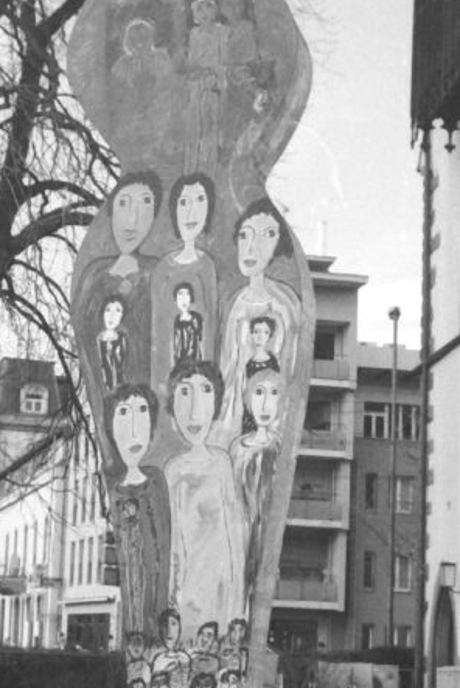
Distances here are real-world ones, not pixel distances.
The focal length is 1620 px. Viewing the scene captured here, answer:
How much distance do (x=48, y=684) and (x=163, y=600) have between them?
2394 centimetres

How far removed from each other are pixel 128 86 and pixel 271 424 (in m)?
0.98

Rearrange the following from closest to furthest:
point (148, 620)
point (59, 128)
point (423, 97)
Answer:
point (148, 620)
point (59, 128)
point (423, 97)

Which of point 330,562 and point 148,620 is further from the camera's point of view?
point 330,562

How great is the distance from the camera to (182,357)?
3.96 m

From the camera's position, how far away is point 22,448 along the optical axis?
2293 centimetres

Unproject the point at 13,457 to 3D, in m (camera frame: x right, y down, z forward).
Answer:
(-2.90, 1.52, 21.60)

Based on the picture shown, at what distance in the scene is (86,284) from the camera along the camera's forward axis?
413 centimetres

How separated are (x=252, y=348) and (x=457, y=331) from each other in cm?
1994

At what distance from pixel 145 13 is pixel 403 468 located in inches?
2296

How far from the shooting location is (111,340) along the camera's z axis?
4075mm

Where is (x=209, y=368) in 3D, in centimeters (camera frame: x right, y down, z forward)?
(-5, 6, 394)

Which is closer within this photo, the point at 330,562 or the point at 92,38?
the point at 92,38

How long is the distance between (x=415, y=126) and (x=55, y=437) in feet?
30.0

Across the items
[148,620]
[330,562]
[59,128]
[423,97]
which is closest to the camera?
[148,620]

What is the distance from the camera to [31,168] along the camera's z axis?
15.4 meters

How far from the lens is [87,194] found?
15737mm

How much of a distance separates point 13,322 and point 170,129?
13277 millimetres

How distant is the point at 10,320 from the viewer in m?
17.3

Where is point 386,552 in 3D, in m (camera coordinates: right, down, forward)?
(5.88, 7.86, 61.25)

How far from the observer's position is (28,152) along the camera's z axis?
15.4 meters

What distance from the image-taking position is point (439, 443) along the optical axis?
79.0 ft

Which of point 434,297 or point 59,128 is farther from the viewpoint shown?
point 434,297
